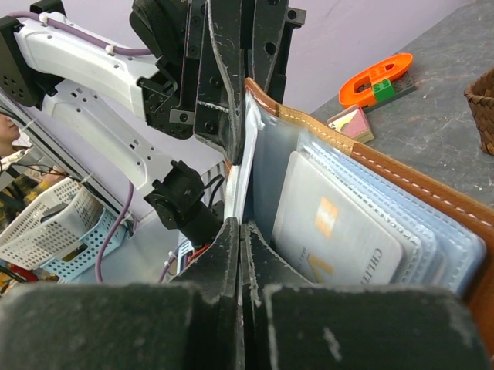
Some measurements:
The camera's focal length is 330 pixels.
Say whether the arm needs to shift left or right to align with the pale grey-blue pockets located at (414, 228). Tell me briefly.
Right, judging by the image.
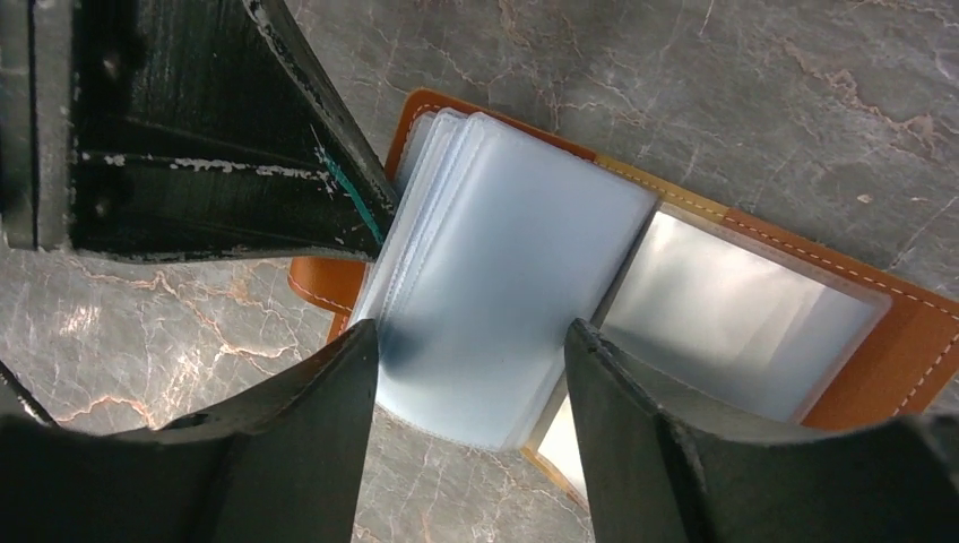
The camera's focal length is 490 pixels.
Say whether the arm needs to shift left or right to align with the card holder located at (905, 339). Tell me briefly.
Right, judging by the image.
